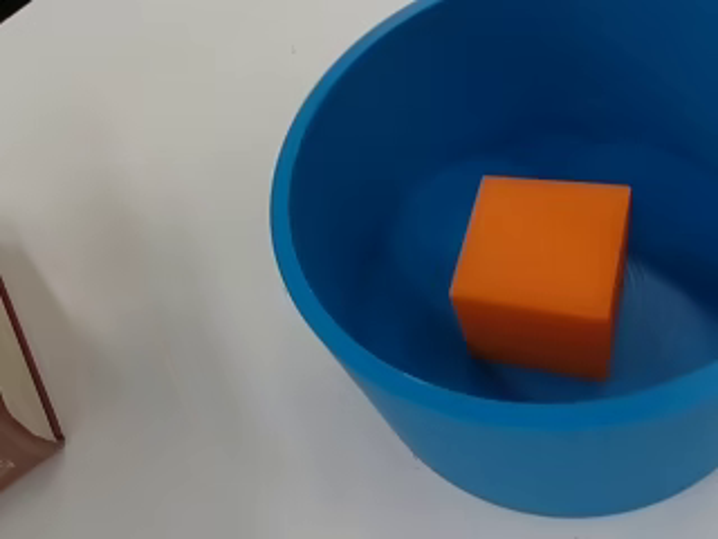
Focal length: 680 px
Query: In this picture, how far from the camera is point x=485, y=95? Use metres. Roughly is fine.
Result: 0.28m
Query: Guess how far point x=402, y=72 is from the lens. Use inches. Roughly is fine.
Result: 10in
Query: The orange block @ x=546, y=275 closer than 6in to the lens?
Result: No
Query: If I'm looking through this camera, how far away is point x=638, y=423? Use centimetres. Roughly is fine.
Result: 16cm
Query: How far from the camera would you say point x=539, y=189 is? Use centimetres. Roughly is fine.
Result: 25cm
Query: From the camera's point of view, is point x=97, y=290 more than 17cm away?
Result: Yes
